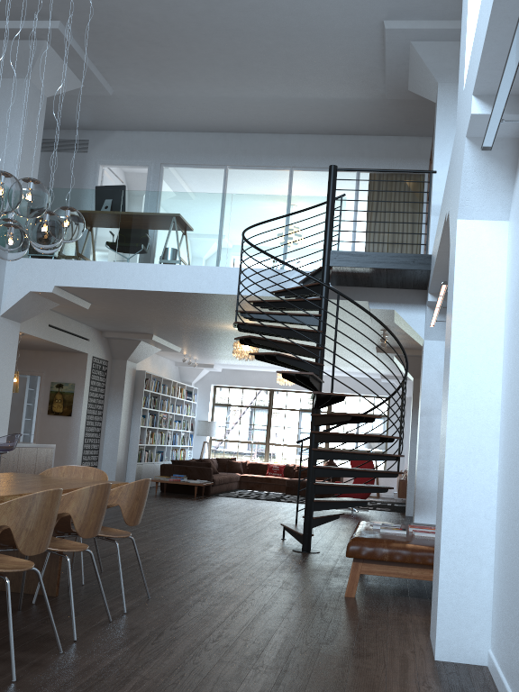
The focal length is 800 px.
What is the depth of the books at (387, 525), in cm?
716.0
